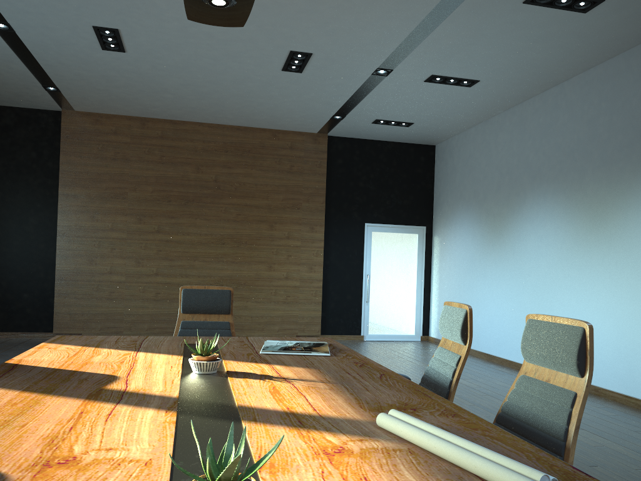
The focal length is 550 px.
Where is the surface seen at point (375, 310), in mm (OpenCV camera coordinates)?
(1016, 819, 10285)

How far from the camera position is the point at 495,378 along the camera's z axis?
6905 mm

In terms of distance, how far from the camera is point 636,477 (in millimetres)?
3599

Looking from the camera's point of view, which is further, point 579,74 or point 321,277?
point 321,277

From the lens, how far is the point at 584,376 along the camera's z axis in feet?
6.58

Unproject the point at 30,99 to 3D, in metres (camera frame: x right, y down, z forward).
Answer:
(-4.41, -2.54, 8.44)

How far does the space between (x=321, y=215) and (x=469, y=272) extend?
2751 mm

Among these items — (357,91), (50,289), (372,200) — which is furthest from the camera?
(372,200)

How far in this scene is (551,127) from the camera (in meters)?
7.10

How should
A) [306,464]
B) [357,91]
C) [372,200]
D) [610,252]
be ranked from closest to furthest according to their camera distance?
1. [306,464]
2. [610,252]
3. [357,91]
4. [372,200]

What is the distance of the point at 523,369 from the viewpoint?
2362 mm

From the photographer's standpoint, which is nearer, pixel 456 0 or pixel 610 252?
pixel 456 0

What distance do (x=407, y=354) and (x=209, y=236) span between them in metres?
3.86

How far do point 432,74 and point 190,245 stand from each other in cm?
487

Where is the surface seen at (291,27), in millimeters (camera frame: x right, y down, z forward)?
(-295, -2414, 5621)

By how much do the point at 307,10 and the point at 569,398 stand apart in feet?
14.6

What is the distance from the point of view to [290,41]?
19.6ft

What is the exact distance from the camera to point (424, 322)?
1048 cm

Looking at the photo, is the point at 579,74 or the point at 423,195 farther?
the point at 423,195

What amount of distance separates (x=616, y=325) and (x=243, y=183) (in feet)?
20.3

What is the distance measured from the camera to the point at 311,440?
1541 millimetres

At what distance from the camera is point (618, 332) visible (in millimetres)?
5854

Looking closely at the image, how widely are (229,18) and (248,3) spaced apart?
0.24 m
